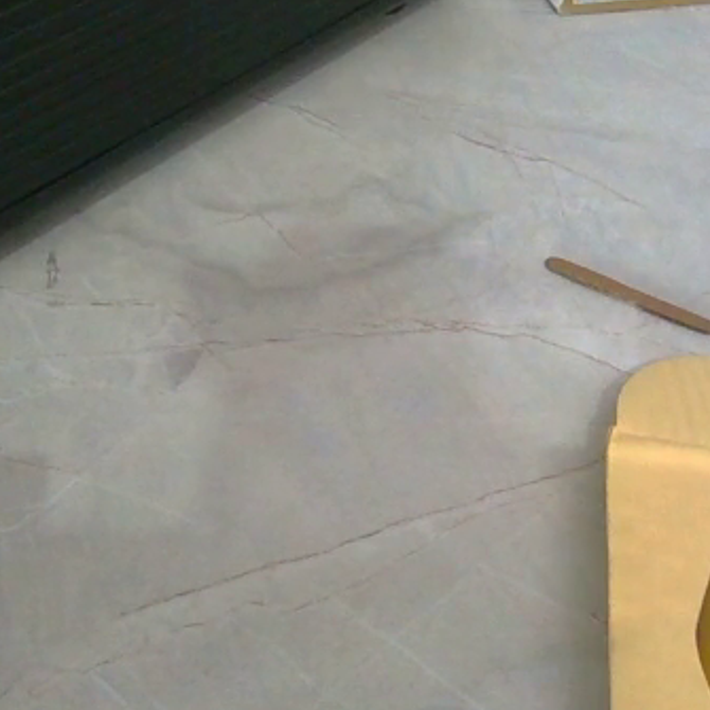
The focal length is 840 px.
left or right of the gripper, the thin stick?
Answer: Right
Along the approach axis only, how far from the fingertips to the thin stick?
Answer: 11.1 cm
